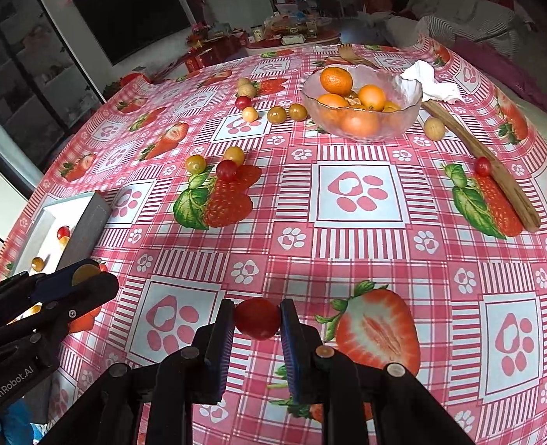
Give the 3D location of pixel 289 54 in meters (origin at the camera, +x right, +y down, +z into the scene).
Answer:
(0.045, -0.399, 0.462)

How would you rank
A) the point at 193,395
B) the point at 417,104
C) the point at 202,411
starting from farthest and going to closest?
1. the point at 417,104
2. the point at 202,411
3. the point at 193,395

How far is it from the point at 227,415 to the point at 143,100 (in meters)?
0.698

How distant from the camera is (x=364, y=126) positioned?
18.1 cm

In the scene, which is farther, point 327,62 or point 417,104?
point 327,62

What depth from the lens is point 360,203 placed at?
0.174 m

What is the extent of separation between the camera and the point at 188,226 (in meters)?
0.198

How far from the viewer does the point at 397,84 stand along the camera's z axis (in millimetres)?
214

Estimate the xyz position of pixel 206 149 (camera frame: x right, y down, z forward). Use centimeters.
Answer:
(-7.8, -8.8, 26.8)

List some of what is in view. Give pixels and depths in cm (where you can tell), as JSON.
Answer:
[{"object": "wooden spoon", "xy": [495, 176]}, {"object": "red tomato", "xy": [256, 318], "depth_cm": 10.6}]

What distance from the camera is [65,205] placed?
0.846 ft

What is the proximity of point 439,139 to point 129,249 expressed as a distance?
0.334 m

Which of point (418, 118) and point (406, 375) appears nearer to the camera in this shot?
point (406, 375)

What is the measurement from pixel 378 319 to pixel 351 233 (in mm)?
63

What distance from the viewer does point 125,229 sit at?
22.1 cm

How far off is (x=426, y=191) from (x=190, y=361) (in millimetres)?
196

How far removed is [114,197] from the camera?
0.883 ft

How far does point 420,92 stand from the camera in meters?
0.171
